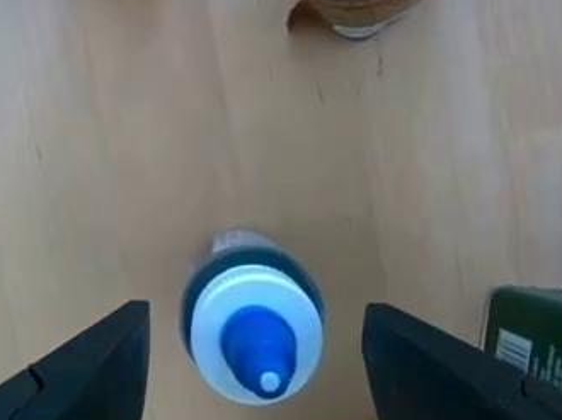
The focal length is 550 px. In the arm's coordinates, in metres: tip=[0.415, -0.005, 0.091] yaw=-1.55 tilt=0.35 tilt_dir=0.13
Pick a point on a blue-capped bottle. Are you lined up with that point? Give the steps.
Blue-capped bottle: at (251, 306)
Where the gripper would land: (255, 325)
Gap right in the image ≈ -0.001 m
Gap up in the image ≈ 0.004 m
Image right, in the arm's axes = (cos(yaw), sin(yaw)) = (cos(-1.55), sin(-1.55)) = (0.021, -1.000)
Image up, in the arm's axes = (-sin(yaw), cos(yaw)) = (1.000, 0.021)
Move = gap right × image right + gap up × image up = -0.001 × (0.021, -1.000) + 0.004 × (1.000, 0.021) = (0.004, 0.001) m
Goal = tip + move = (0.415, -0.005) + (0.004, 0.001) = (0.419, -0.004) m
Length of the move = √(0.004² + 0.001²) = 0.004 m
Lined up (within 0.02 m)? 0.004 < 0.02, so yes
